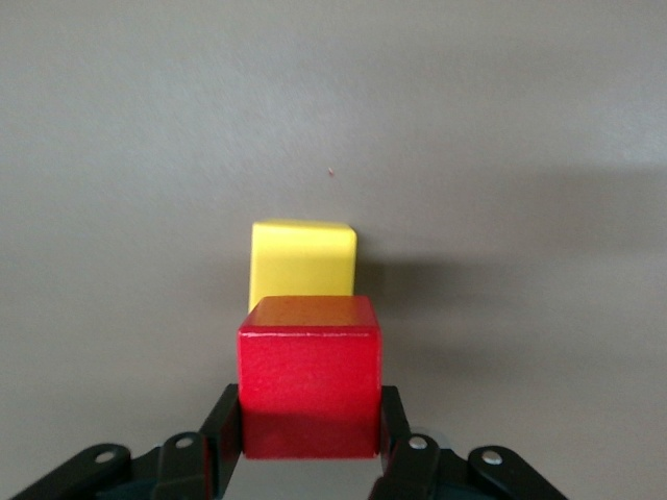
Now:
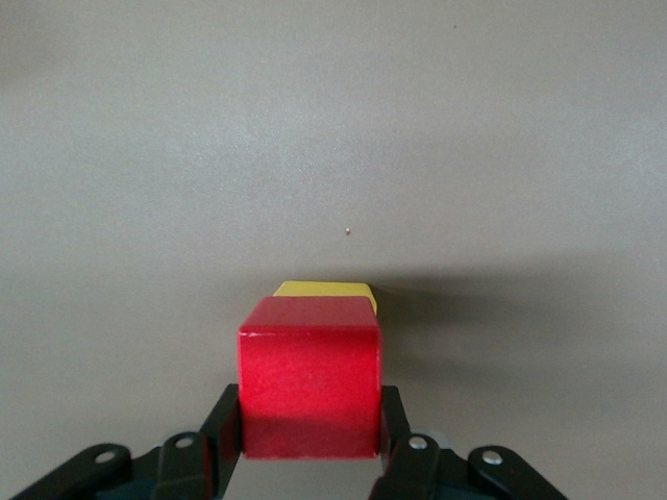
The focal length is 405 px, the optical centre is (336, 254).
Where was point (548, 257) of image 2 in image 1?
[524, 204]
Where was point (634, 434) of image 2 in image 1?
[593, 375]
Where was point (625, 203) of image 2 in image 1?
[599, 154]
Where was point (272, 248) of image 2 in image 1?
[256, 186]
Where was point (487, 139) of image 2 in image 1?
[470, 84]
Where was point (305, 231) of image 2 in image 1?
[289, 170]
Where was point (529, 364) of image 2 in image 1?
[501, 307]
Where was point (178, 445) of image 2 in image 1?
on the gripper
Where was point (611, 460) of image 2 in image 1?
[571, 399]
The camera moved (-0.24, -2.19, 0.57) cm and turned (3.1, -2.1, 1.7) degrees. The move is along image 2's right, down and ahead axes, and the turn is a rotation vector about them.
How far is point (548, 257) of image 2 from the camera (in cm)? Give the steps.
Same point in image 1: (524, 204)
Lens distortion: small
Without the rotation = (524, 204) rotated by (-3.1, 2.1, -1.7) degrees = (540, 220)
Disparity in y = 220 - 257 = -37 px
Pixels from centre = 220 - 254 = -34 px
Depth = (focal length * move down - pixels from centre * move ahead) / disparity = (405 * (-2.19) - (-34) * 0.57) / (-37) = (-886.95 - (-19.38)) / (-37) = -867.57 / (-37) = 23.4 cm
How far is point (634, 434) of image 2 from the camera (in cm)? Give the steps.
Same point in image 1: (593, 375)
Lens distortion: small
Without the rotation = (593, 375) rotated by (-3.1, 2.1, -1.7) degrees = (623, 394)
Disparity in y = 394 - 434 = -40 px
Pixels from centre = 394 - 254 = 140 px
Depth = (focal length * move down - pixels from centre * move ahead) / disparity = (405 * (-2.19) - 140 * 0.57) / (-40) = (-886.95 - 79.8) / (-40) = -966.75 / (-40) = 24.2 cm
